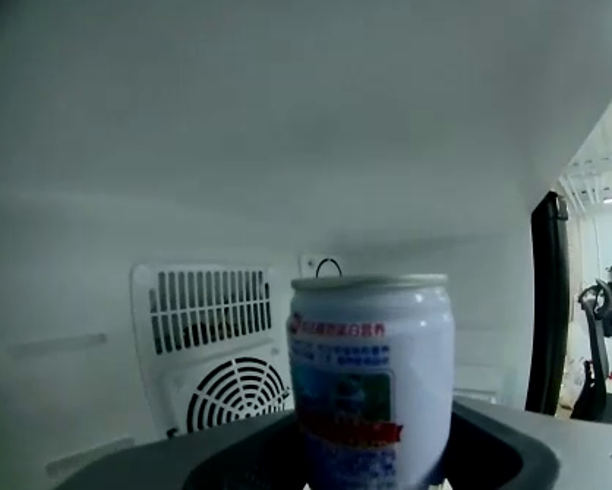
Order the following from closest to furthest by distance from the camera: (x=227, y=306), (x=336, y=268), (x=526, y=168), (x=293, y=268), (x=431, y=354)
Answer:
(x=431, y=354) → (x=526, y=168) → (x=227, y=306) → (x=293, y=268) → (x=336, y=268)

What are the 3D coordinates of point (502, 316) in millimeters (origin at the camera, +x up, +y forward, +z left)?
(-65, 153, -193)

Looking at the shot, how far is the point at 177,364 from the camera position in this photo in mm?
114

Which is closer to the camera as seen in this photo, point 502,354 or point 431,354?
point 431,354

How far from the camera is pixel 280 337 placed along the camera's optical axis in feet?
0.58

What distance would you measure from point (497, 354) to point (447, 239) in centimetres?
13.6

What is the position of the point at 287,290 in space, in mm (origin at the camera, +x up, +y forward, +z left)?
(-39, 194, 17)

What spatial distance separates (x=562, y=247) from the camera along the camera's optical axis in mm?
136

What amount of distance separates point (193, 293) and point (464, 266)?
0.779 ft

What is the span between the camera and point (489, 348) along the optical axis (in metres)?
0.15

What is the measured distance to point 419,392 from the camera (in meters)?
0.05

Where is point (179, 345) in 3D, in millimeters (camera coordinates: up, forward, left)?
(-56, 121, 79)

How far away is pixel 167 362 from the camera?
0.363 ft

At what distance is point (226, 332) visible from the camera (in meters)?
0.14

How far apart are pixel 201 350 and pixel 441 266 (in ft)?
0.75

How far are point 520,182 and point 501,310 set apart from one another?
144mm

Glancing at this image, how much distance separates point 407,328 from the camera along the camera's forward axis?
5.2 cm

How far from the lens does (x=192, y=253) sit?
0.14m

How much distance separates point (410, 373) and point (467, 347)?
0.646 ft

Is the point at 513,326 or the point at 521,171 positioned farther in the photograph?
the point at 513,326

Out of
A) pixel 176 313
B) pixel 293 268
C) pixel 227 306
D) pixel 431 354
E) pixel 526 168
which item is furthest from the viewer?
pixel 293 268

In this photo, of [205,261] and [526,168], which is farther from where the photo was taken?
[205,261]

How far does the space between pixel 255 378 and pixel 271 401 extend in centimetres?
2.6
